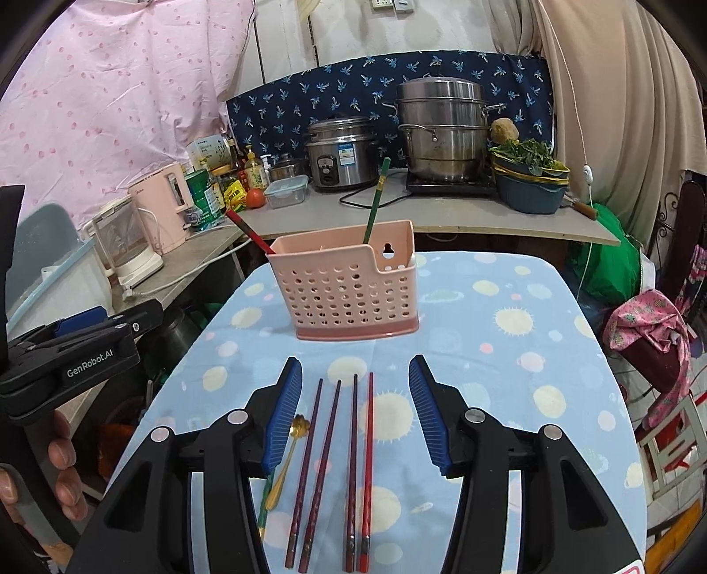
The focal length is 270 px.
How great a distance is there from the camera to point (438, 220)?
62.1cm

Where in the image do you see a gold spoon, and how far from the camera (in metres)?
(276, 494), 0.219 metres

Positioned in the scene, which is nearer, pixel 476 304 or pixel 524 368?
pixel 524 368

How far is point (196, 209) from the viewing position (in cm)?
77.3

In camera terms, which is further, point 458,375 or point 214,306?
point 214,306

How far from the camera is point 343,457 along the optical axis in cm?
25.3

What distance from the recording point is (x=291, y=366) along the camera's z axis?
0.109m

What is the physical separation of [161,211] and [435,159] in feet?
2.646

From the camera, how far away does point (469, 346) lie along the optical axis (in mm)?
343

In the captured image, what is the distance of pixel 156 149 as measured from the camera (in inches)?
27.18

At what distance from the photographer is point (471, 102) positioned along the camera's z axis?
562 millimetres

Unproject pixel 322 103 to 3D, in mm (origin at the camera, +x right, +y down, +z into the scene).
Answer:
(-140, -818, 944)

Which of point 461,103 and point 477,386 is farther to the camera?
point 461,103

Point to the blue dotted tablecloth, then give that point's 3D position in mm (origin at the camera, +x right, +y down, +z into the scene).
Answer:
(486,318), at (197, 33, 379)

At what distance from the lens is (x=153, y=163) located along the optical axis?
695 millimetres

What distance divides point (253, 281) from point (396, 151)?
2.803 ft

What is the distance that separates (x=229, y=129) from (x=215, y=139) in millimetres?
126

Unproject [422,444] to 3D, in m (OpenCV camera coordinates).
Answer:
(0.070, 0.154, 0.250)

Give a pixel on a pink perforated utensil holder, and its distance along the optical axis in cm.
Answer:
[348,282], 33.9 cm

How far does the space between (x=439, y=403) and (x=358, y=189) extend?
91.4 centimetres
